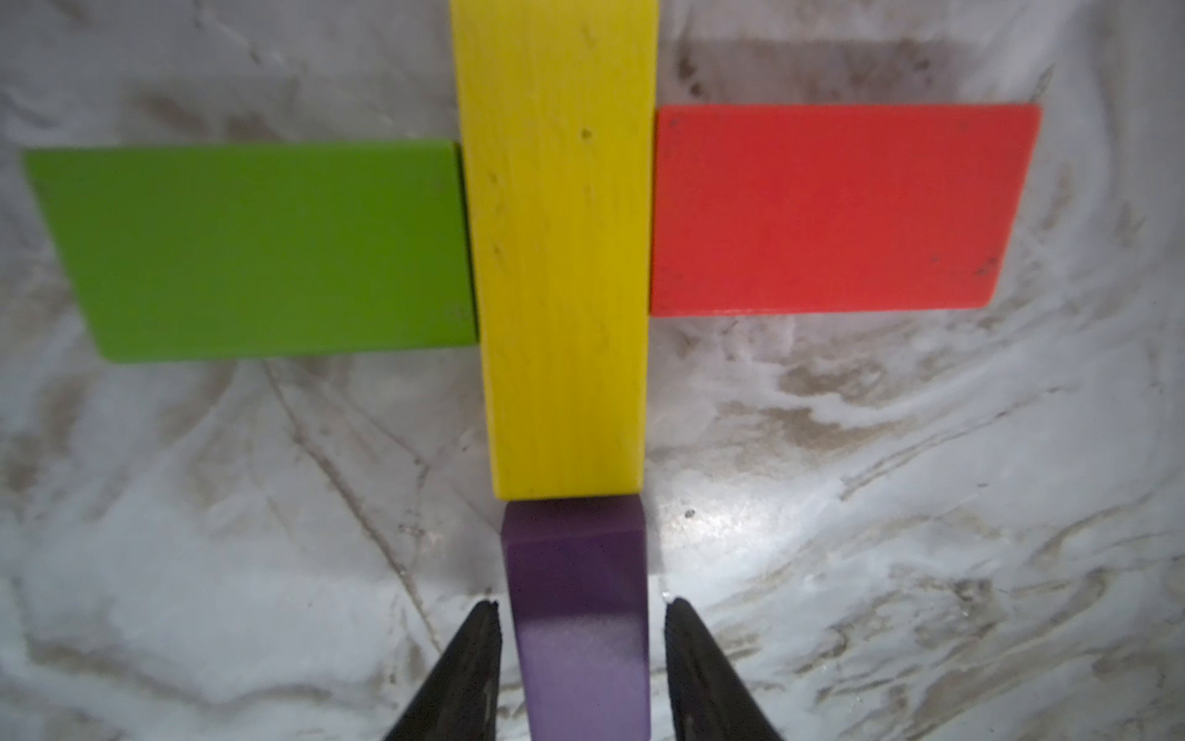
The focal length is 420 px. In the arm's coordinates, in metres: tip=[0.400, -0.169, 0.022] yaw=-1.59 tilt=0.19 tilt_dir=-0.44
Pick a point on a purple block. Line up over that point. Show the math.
Purple block: at (577, 577)
Going straight down, the gripper lands at: (585, 619)
Gap right in the image: about -0.001 m
Gap up in the image: about 0.017 m
Image right, in the arm's axes = (cos(yaw), sin(yaw)) = (cos(-1.59), sin(-1.59)) = (-0.019, -1.000)
Image up, in the arm's axes = (-sin(yaw), cos(yaw)) = (1.000, -0.019)
Move = gap right * image right + gap up * image up = -0.001 * (-0.019, -1.000) + 0.017 * (1.000, -0.019) = (0.017, 0.001) m
New position = tip + move = (0.400, -0.169) + (0.017, 0.001) = (0.417, -0.168) m
Length of the move = sqrt(0.017^2 + 0.001^2) = 0.017 m
Lined up before the move (within 0.02 m)? 0.017 < 0.02, so yes
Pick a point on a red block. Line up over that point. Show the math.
Red block: at (833, 212)
Going straight down, the gripper lands at: (585, 619)
Gap right in the image: about 0.039 m
Gap up in the image: about 0.081 m
Image right, in the arm's axes = (cos(yaw), sin(yaw)) = (cos(-1.59), sin(-1.59)) = (-0.019, -1.000)
Image up, in the arm's axes = (-sin(yaw), cos(yaw)) = (1.000, -0.019)
Move = gap right * image right + gap up * image up = 0.039 * (-0.019, -1.000) + 0.081 * (1.000, -0.019) = (0.080, -0.041) m
New position = tip + move = (0.400, -0.169) + (0.080, -0.041) = (0.480, -0.210) m
Length of the move = sqrt(0.080^2 + (-0.041)^2) = 0.090 m
Lined up before the move (within 0.02 m)? 0.090 >= 0.02, so no
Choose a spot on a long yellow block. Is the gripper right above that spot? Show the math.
Long yellow block: at (558, 255)
Going straight down, the gripper lands at: (585, 619)
Gap right in the image: about -0.003 m
Gap up in the image: about 0.075 m
Image right, in the arm's axes = (cos(yaw), sin(yaw)) = (cos(-1.59), sin(-1.59)) = (-0.019, -1.000)
Image up, in the arm's axes = (-sin(yaw), cos(yaw)) = (1.000, -0.019)
Move = gap right * image right + gap up * image up = -0.003 * (-0.019, -1.000) + 0.075 * (1.000, -0.019) = (0.075, 0.002) m
New position = tip + move = (0.400, -0.169) + (0.075, 0.002) = (0.475, -0.167) m
Length of the move = sqrt(0.075^2 + 0.002^2) = 0.075 m
Lined up (within 0.02 m)? 0.075 >= 0.02, so no
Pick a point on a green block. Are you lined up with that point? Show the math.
Green block: at (256, 249)
Going straight down, the gripper lands at: (585, 619)
Gap right in the image: about -0.049 m
Gap up in the image: about 0.076 m
Image right, in the arm's axes = (cos(yaw), sin(yaw)) = (cos(-1.59), sin(-1.59)) = (-0.019, -1.000)
Image up, in the arm's axes = (-sin(yaw), cos(yaw)) = (1.000, -0.019)
Move = gap right * image right + gap up * image up = -0.049 * (-0.019, -1.000) + 0.076 * (1.000, -0.019) = (0.077, 0.048) m
New position = tip + move = (0.400, -0.169) + (0.077, 0.048) = (0.477, -0.121) m
Length of the move = sqrt(0.077^2 + 0.048^2) = 0.091 m
Lined up (within 0.02 m)? 0.091 >= 0.02, so no
